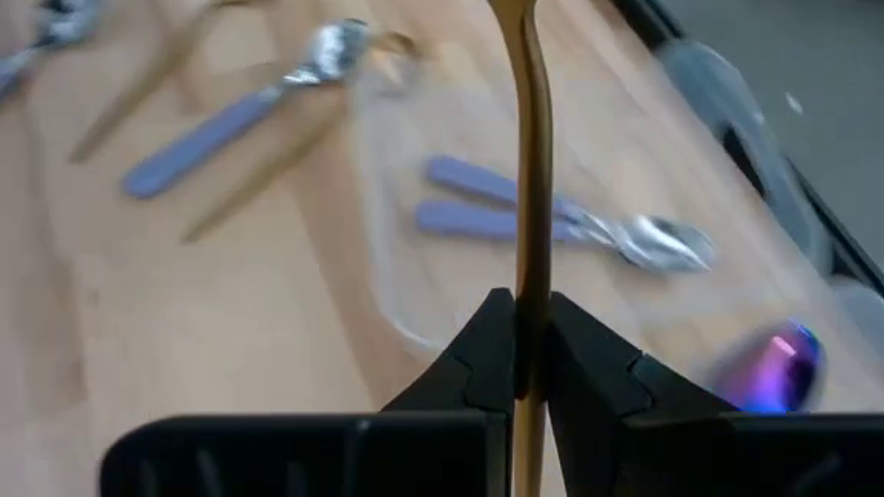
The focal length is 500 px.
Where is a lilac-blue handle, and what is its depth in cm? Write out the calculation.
Pixel: (161, 169)
Edges: (126, 193), (277, 98)
Apparent size = sqrt((277 - 126)^2 + (193 - 98)^2) = 178 px
True size ≈ 9.3 cm
Distance = focal length * true size / apparent size = 500 * 9.3 / 178 = 26.1 cm
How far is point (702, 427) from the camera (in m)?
0.045
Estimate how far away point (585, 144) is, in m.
0.322
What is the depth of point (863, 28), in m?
1.793
